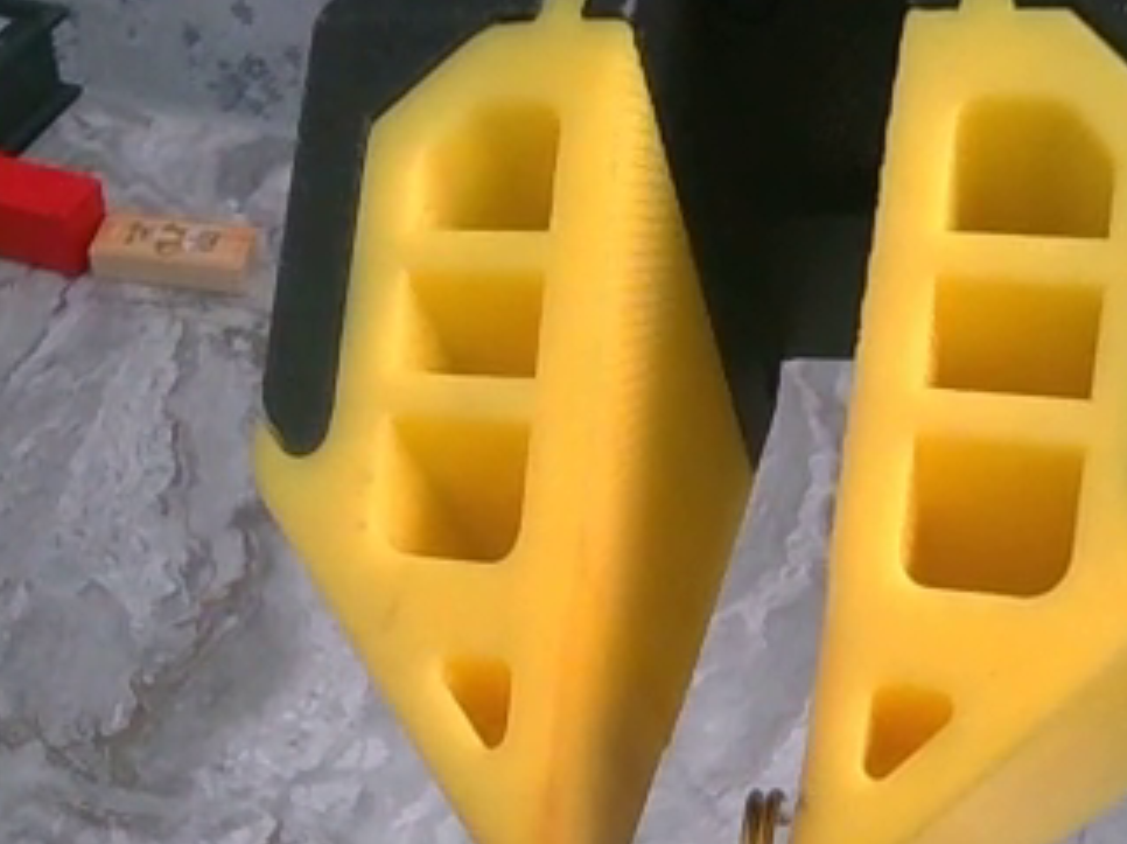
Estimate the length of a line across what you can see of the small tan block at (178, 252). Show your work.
True span ≈ 6.2 cm
Opposite edges: (92, 244), (249, 259)
Span in the image = √((249 - 92)² + (259 - 244)²) = 158 px
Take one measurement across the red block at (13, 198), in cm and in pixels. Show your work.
True span ≈ 3.8 cm
Opposite edges: (0, 254), (23, 162)
Span in the image = √((23 - 0)² + (254 - 162)²) = 95 px
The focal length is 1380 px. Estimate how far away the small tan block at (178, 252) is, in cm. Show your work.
Depth = focal length · true span / span in the image = 1380 · 6.2 / 158 = 54.2 cm
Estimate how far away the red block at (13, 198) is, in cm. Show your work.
Depth = focal length · true span / span in the image = 1380 · 3.8 / 95 = 55.2 cm
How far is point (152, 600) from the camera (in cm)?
45.1
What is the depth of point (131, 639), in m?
0.440
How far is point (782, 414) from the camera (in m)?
0.570
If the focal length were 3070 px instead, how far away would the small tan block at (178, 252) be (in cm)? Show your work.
Depth = focal length · true span / span in the image = 3070 · 6.2 / 158 = 120.5 cm
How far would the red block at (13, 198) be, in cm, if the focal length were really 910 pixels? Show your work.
Depth = focal length · true span / span in the image = 910 · 3.8 / 95 = 36.4 cm
